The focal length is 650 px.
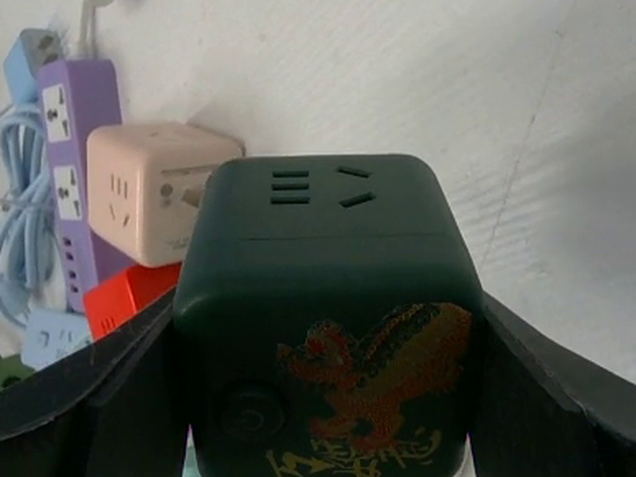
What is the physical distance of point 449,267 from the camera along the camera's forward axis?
0.364 ft

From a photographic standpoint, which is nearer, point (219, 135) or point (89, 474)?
point (89, 474)

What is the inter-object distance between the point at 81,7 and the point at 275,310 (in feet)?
1.25

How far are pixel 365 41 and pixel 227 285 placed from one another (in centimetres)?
16.9

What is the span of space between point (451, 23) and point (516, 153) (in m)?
0.05

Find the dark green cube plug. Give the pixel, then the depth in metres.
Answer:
(324,263), 0.111 metres

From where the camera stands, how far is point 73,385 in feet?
0.29

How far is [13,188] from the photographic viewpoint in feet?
1.59

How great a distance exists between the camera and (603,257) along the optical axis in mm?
197

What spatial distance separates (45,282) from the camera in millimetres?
545

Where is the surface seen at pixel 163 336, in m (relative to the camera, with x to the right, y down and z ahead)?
(-0.027, 0.017, 0.116)

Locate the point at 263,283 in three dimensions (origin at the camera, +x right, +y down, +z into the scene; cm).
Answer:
(-0.9, 0.8, 10.9)

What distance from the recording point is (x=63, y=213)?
417 mm

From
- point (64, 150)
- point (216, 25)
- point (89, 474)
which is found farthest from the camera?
point (64, 150)

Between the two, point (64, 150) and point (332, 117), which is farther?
point (64, 150)

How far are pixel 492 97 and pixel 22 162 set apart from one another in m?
0.38

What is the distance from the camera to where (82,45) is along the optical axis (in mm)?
404

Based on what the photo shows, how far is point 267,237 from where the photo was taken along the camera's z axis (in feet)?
0.39
